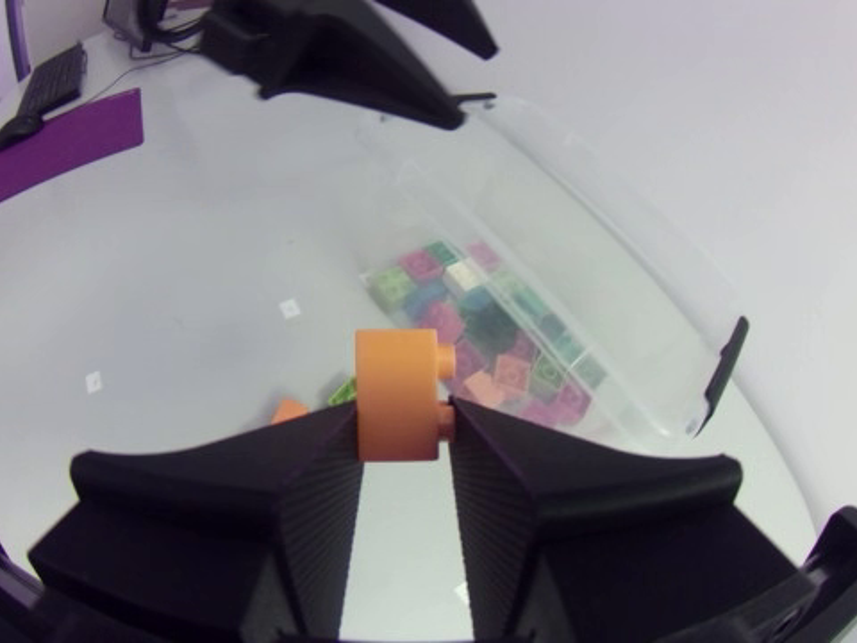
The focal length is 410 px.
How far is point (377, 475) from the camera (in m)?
0.286
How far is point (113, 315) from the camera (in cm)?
30.9
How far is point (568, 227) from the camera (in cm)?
34.1
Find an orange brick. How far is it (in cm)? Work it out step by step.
Position in the image: (399, 393)
Edges: (405, 329), (405, 461)
Size in the image = 461 - 329 = 132 px
Physical size ≈ 3.1 cm
Depth = focal length · physical size / size in the image = 410 · 3.1 / 132 = 9.6 cm
